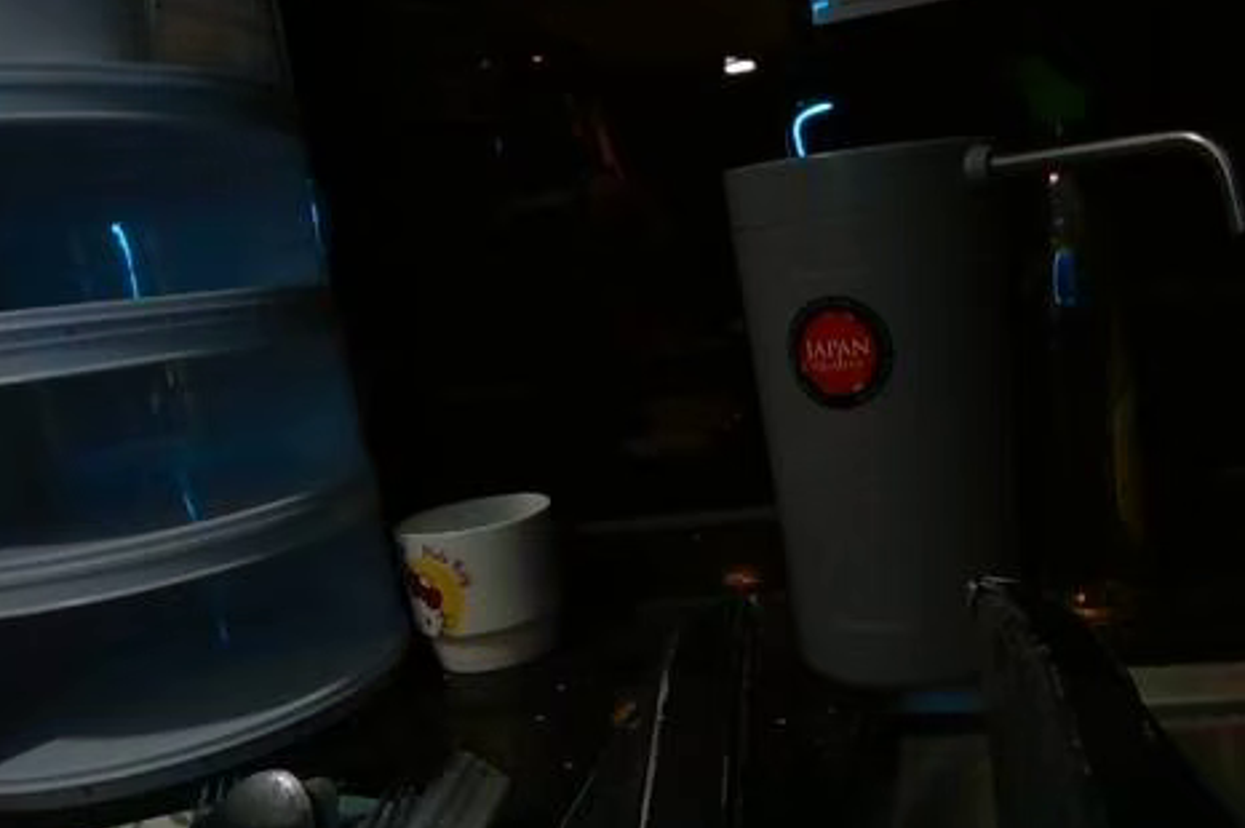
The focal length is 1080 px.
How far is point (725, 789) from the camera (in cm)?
7.6
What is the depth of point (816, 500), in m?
0.480
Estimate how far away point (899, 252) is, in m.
0.445
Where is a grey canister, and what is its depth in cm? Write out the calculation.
Position in the image: (872, 252)
Edges: (854, 149), (939, 682)
Size in the image = sqrt((939 - 854)^2 + (682 - 149)^2) = 540 px
True size: about 23.5 cm
Depth = focal length * true size / size in the image = 1080 * 23.5 / 540 = 47.0 cm
